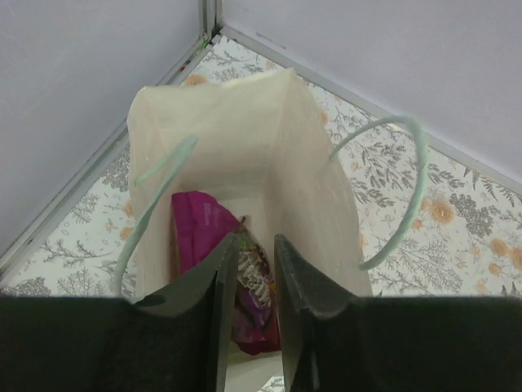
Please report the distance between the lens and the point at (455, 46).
roughly 43.5 cm
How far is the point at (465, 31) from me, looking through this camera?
roughly 41.4 cm
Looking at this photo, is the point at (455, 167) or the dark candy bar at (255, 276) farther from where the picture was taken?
the point at (455, 167)
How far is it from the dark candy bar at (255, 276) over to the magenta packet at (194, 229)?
roughly 8.2 cm
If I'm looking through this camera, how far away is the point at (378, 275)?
roughly 46.7 cm
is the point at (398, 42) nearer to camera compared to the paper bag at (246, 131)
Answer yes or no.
no
